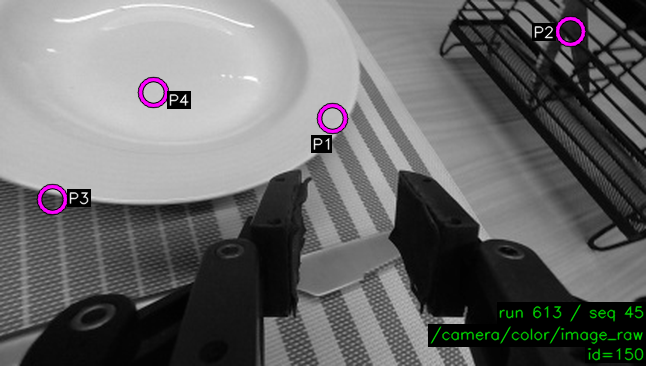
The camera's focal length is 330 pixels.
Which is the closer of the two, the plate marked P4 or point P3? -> Point P3, I think.
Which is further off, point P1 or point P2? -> Point P2 is further away.
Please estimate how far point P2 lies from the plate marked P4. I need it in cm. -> Roughly 27.8 cm in a straight line.
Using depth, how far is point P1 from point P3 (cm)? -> Close to 13.4 cm.
